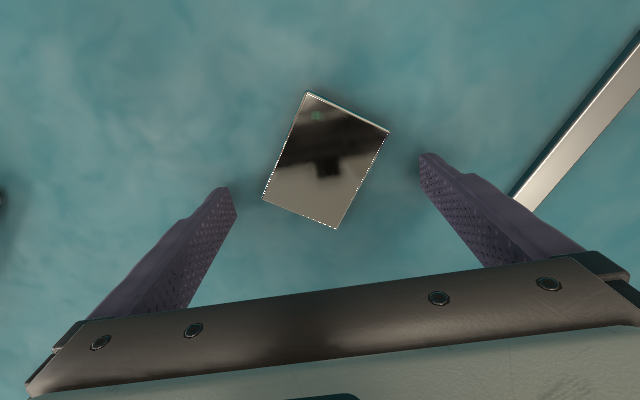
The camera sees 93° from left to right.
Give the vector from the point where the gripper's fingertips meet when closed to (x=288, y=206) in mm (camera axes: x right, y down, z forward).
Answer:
(-25, 14, 6)

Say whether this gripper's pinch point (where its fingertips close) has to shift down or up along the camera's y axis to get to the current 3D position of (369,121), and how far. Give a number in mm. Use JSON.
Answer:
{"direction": "up", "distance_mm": 40}

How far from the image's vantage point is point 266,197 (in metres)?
0.212

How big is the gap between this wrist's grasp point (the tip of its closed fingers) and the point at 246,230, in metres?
0.072

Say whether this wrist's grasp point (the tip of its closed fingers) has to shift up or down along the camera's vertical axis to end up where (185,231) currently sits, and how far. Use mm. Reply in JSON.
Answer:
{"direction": "down", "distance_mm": 25}

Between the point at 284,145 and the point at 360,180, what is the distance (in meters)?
0.056

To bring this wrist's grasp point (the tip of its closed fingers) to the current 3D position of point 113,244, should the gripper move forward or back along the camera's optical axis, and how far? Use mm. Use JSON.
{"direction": "forward", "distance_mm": 31}

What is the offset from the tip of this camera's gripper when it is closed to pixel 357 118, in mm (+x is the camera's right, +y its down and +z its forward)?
(21, -42, -18)

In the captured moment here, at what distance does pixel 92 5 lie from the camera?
6.86 inches

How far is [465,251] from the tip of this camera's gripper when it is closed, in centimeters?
12.7

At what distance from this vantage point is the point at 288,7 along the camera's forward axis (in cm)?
17.4

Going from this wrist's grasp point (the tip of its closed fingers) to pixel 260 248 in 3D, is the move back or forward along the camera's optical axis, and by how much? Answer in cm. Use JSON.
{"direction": "forward", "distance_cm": 3.2}

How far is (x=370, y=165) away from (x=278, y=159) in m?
0.061

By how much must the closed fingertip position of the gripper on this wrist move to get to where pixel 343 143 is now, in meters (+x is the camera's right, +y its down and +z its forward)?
(0.012, -0.028, -0.012)

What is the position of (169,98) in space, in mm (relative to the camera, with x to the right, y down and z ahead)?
(-96, -65, 195)

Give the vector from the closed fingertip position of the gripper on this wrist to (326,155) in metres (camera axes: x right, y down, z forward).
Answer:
(0.002, -0.020, -0.009)

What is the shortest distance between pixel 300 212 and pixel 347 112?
0.076 metres

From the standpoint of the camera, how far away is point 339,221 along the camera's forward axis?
21.9 centimetres

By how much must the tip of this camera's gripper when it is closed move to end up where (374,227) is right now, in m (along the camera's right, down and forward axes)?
(0.039, 0.030, 0.024)

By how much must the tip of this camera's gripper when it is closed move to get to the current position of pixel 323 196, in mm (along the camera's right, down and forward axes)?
(0, 6, 3)
